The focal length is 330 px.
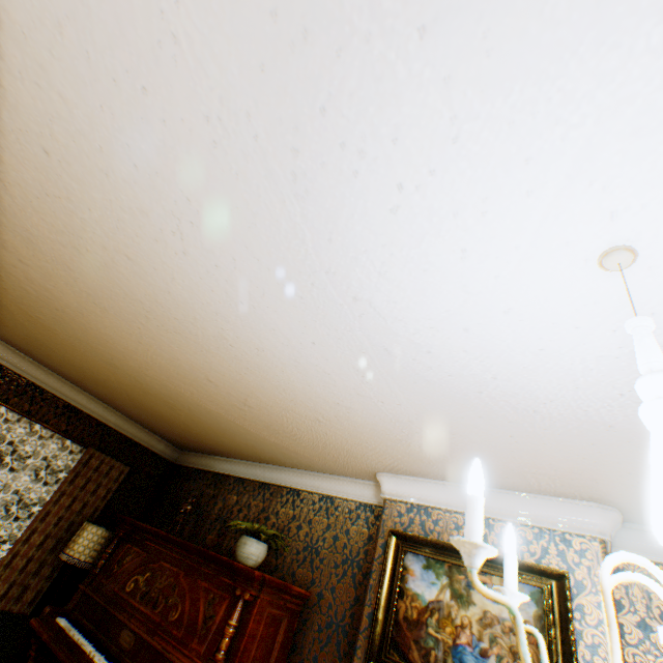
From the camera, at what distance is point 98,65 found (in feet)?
3.87

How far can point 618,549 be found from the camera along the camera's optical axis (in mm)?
2586

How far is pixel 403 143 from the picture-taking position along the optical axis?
106cm

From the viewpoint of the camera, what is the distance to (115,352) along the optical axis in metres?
3.31

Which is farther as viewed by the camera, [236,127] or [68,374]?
[68,374]

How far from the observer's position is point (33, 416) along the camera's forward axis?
443 cm

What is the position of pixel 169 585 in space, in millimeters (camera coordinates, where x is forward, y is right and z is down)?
(3410, -1668, 2616)

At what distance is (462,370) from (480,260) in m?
0.74

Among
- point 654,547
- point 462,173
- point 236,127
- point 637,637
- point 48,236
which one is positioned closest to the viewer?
point 462,173

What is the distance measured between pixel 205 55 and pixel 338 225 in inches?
27.1

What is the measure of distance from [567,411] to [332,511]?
120 inches

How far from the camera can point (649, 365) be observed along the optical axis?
84cm

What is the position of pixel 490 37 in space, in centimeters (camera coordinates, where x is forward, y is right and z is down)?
(82, 39, -73)

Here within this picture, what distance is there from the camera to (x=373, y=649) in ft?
8.65

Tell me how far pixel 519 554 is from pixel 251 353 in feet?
8.64

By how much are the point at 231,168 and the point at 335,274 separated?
62cm

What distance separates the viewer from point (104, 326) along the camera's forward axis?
291 centimetres

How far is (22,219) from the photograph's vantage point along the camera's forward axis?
2.05m

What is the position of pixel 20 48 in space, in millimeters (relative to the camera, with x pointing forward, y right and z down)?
(1221, -1146, -1043)

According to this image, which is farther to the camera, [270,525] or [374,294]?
[270,525]

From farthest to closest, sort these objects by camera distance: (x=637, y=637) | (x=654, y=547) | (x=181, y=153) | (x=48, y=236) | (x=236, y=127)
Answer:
1. (x=654, y=547)
2. (x=637, y=637)
3. (x=48, y=236)
4. (x=181, y=153)
5. (x=236, y=127)

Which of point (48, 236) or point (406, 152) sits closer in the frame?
point (406, 152)

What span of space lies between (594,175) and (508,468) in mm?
2269
